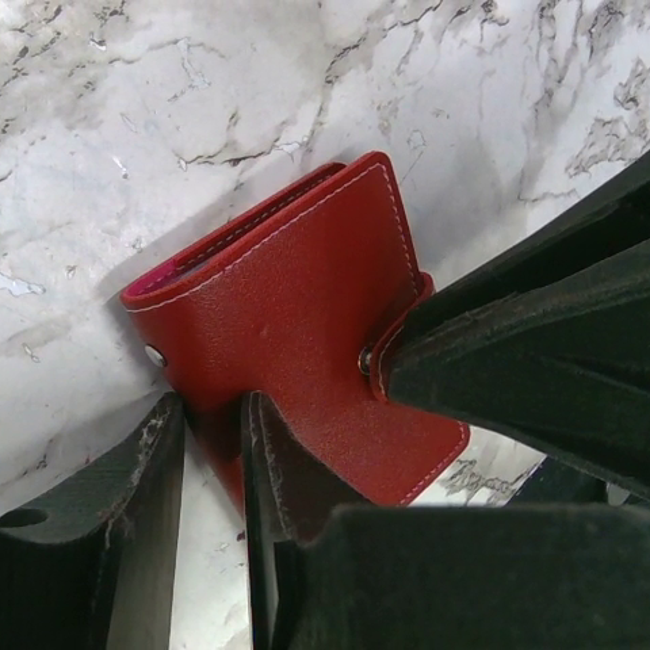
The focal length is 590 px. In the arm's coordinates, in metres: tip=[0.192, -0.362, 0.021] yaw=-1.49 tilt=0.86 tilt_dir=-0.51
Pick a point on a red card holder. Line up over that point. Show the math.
Red card holder: at (270, 312)
Spot straight below the gripper: (217, 406)
Offset right in the image ≈ 0.010 m
Offset up in the image ≈ 0.024 m
Image right, in the arm's axes = (cos(yaw), sin(yaw)) = (cos(-1.49), sin(-1.49)) = (0.081, -0.997)
Image up, in the arm's axes = (-sin(yaw), cos(yaw)) = (0.997, 0.081)
Move = offset right × image right + offset up × image up = 0.010 × (0.081, -0.997) + 0.024 × (0.997, 0.081) = (0.025, -0.008) m
New position = tip + move = (0.192, -0.362) + (0.025, -0.008) = (0.217, -0.370) m
Distance to move = √(0.025² + (-0.008)²) = 0.026 m
Lined up already (within 0.02 m)? 0.026 ≥ 0.02, so no
